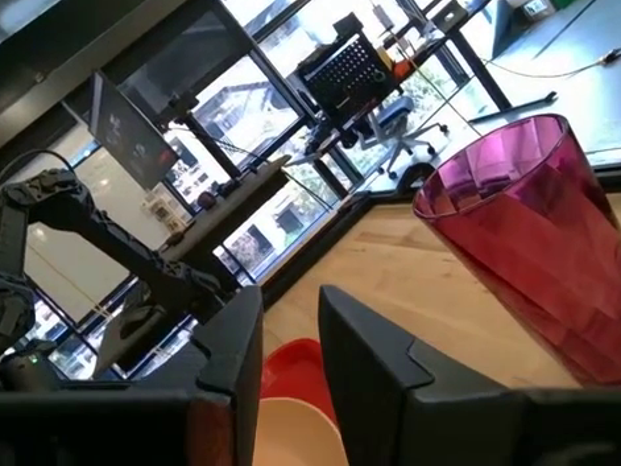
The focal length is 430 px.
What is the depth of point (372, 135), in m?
3.71
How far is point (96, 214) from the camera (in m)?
0.65
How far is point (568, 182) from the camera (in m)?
0.21
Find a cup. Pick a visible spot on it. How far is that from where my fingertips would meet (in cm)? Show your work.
Where the fingertips would meet: at (295, 301), depth ≈ 10.9 cm
Cup: at (538, 242), depth ≈ 21.7 cm
Ahead = object depth - fingertip depth = 21.7 - 10.9 = 10.8 cm
Right of the fingertips ≈ 13.5 cm
Down from the fingertips ≈ -1.1 cm
Distance = sqrt(ahead^2 + right^2 + down^2) = sqrt(10.8^2 + 13.5^2 + (-1.1)^2) = 17.3 cm
